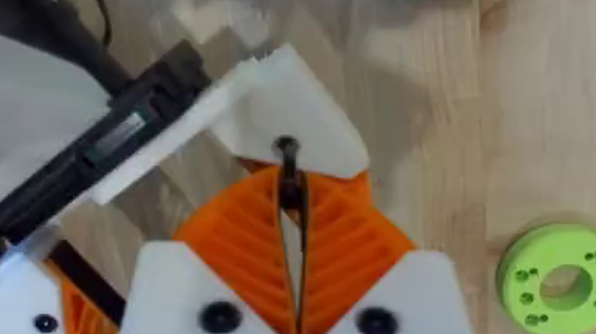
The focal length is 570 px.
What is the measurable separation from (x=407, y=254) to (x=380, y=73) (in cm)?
24.1

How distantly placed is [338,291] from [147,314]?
5.0cm

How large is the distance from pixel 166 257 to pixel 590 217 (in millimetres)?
363

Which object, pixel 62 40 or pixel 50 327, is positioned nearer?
pixel 62 40

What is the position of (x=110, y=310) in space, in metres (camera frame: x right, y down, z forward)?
(-0.084, 0.064, 0.252)

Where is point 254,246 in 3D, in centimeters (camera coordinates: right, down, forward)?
(-1.3, 2.3, 16.5)

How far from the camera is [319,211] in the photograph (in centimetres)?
17.5

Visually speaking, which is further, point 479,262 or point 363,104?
point 479,262

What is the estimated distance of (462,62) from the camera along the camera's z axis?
15.05 inches

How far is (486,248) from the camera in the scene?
42.4 centimetres

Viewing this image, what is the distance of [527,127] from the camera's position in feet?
1.30

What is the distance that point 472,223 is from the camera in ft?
1.37

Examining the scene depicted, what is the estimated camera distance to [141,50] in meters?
0.38

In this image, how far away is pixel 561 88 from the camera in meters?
0.39

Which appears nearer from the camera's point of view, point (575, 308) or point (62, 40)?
point (62, 40)

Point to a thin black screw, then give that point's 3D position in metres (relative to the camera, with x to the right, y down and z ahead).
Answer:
[290,184], at (-0.003, 0.006, 0.183)

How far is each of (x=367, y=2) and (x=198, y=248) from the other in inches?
10.09

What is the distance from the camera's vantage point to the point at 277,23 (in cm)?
37.5
